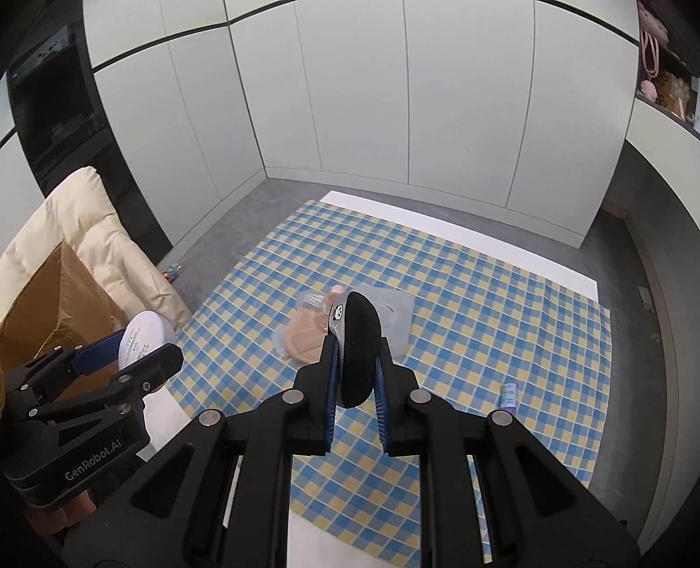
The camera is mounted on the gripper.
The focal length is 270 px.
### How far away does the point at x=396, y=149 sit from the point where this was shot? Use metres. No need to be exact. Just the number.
1.09

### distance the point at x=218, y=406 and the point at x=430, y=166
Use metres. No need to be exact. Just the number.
1.15

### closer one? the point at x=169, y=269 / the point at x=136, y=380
point at x=136, y=380

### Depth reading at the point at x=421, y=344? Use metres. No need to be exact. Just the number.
0.30

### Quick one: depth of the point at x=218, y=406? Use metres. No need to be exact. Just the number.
0.27

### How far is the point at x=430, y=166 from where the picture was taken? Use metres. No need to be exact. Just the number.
1.08

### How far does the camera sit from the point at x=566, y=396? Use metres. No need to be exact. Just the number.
0.22

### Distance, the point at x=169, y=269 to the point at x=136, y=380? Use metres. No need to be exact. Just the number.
1.23

